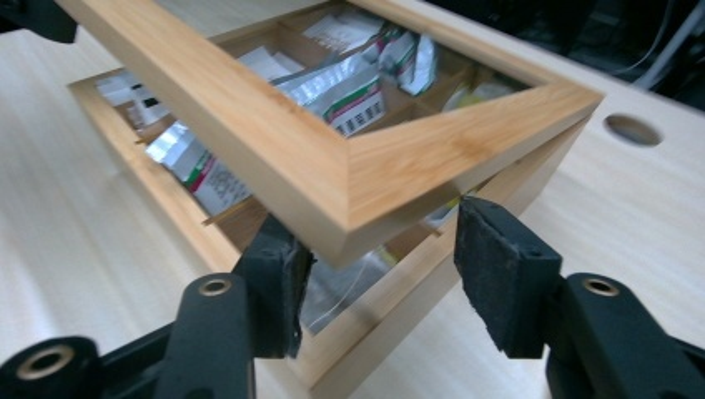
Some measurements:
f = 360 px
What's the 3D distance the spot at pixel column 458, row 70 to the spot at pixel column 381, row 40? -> 6.1 cm
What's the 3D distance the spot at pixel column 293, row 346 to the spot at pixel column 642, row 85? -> 206.9 cm
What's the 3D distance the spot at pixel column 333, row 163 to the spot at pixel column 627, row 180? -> 30.9 cm
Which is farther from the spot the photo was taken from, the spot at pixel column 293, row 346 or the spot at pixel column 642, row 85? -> The spot at pixel column 642, row 85
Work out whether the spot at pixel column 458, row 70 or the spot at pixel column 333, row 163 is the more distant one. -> The spot at pixel column 458, row 70
